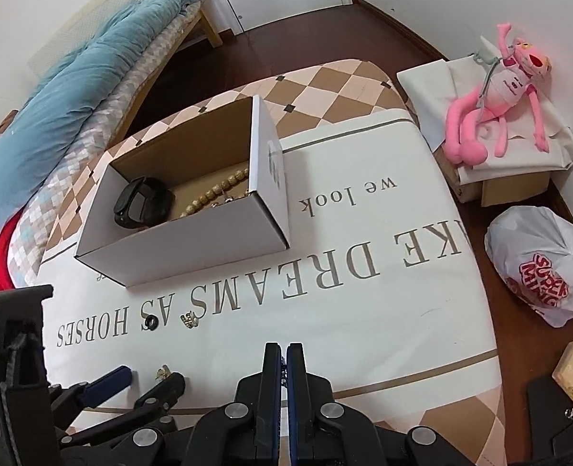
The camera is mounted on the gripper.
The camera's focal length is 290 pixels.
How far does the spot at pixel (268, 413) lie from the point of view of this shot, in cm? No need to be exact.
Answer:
7 centimeters
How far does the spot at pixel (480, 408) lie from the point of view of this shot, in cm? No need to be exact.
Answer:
13 centimeters
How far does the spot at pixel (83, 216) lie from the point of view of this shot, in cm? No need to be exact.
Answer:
37 centimeters
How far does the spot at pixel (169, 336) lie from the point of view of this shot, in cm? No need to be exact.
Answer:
22 centimeters
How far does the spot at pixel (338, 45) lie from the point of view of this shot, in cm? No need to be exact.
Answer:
133 centimeters
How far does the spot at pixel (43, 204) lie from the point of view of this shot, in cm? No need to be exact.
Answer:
44 centimeters
